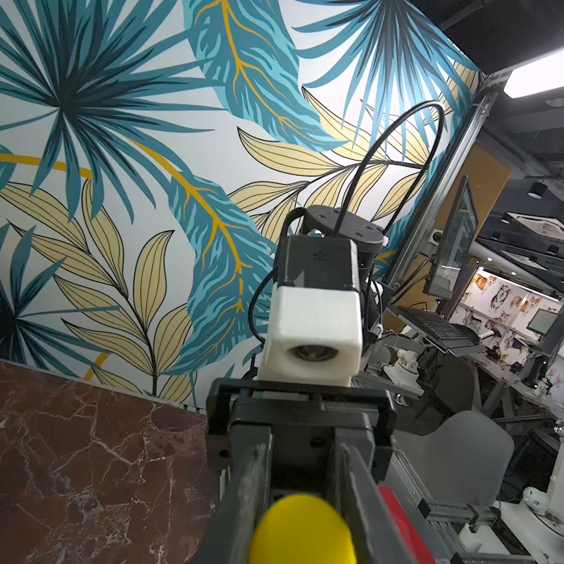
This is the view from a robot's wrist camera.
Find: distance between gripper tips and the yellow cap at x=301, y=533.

Distance is 27 millimeters.

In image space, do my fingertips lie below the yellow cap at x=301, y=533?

No.

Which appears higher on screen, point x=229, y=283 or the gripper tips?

Point x=229, y=283 is higher in the picture.

